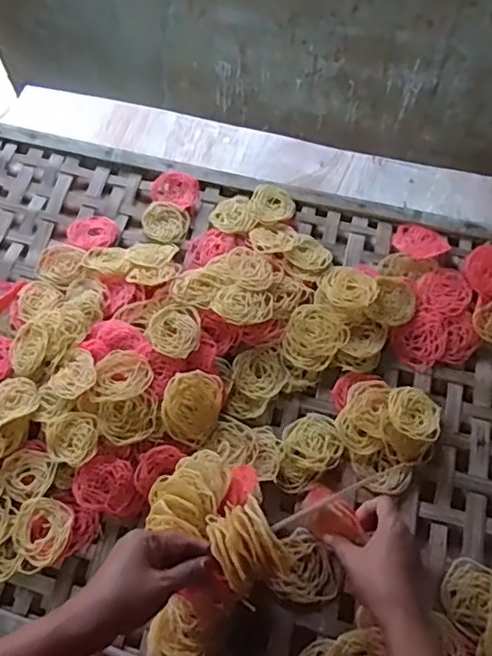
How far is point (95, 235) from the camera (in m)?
0.80
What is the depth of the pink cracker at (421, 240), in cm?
77.0
